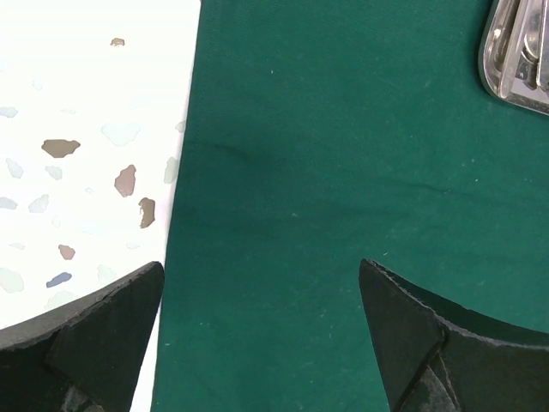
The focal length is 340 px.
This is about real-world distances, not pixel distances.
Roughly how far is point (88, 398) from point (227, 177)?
15.2cm

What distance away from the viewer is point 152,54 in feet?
0.631

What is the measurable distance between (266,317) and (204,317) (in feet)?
0.152

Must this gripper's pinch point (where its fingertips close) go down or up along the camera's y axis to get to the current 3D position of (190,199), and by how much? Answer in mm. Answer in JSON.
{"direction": "up", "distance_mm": 30}

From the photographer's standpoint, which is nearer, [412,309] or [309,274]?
[412,309]

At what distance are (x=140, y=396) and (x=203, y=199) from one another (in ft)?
0.519

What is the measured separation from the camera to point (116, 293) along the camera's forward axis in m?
0.103

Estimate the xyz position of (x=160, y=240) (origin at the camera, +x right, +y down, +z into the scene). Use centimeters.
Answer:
(-7.9, 2.1, 22.2)

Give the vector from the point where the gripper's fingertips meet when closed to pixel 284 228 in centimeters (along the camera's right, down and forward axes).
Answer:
(1.1, -1.0, 9.1)

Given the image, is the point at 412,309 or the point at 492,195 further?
the point at 492,195

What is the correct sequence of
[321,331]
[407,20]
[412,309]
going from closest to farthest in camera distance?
[412,309]
[407,20]
[321,331]

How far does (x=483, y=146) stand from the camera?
0.263 m

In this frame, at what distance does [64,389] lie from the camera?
77 millimetres

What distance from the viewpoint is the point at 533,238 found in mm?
303

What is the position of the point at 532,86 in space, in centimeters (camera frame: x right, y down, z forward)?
(19.8, -9.6, 25.9)

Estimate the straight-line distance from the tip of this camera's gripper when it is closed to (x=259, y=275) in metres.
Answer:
0.099

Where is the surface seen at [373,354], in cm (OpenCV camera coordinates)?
(8.2, 12.8, 29.2)

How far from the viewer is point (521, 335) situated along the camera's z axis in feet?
0.219

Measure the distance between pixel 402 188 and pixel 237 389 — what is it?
0.205 m

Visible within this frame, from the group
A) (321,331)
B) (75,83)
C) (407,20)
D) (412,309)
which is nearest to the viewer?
(412,309)

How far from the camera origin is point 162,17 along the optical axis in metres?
0.189

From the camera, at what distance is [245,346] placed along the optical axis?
257mm

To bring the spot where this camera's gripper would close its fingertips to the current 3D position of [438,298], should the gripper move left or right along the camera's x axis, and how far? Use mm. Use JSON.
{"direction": "right", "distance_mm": 55}

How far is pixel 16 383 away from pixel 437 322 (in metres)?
0.089

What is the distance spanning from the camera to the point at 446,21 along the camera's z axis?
0.754ft

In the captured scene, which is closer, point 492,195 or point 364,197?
point 364,197

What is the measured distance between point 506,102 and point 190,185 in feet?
0.815
